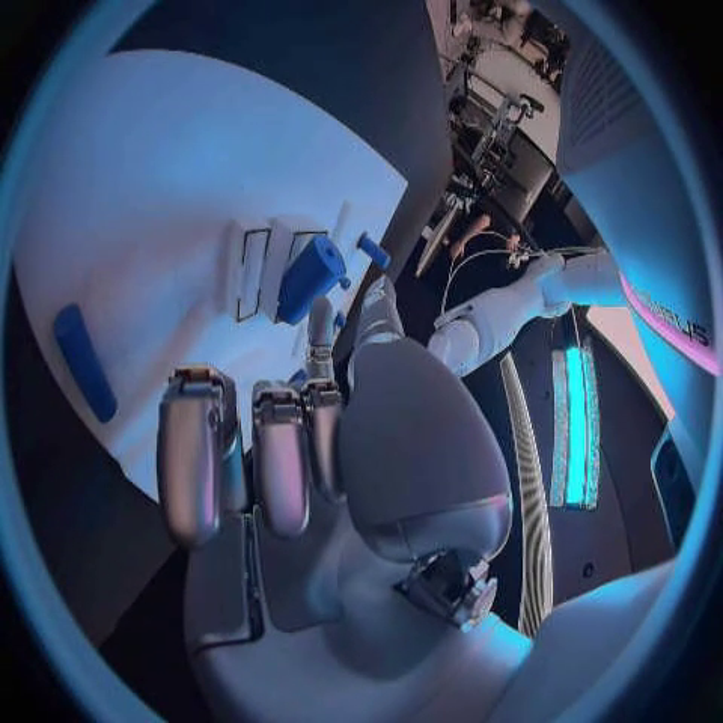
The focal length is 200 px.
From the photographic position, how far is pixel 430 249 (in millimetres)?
1521

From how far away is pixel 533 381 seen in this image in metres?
1.854

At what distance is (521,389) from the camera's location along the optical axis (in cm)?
198.7

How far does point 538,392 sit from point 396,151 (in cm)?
256.3

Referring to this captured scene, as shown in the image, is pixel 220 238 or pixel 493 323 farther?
pixel 493 323

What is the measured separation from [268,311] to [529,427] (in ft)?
8.259

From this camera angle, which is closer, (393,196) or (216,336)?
(216,336)

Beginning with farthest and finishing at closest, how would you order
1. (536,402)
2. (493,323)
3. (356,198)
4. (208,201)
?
1. (536,402)
2. (493,323)
3. (356,198)
4. (208,201)

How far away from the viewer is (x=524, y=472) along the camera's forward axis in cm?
148.9

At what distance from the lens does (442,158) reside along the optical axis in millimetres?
335

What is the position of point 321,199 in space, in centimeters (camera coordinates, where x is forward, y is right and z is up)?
(14.3, -2.8, 10.3)

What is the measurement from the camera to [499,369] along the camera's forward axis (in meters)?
2.535

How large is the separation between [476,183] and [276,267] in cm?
70.6

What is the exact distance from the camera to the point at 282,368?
26.9 centimetres

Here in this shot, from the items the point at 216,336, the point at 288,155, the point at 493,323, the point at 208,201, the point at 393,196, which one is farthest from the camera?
the point at 493,323

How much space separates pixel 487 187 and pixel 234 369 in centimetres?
76.9

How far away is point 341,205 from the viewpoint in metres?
0.168

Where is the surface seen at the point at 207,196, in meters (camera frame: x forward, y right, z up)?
(0.070, -0.072, 0.063)

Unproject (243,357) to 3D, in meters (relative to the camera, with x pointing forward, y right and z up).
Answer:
(0.171, -0.105, 0.002)

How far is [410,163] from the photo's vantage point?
23.2 cm

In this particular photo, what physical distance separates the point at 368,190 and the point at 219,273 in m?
0.166

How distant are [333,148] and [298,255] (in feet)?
0.231

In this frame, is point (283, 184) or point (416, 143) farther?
point (416, 143)
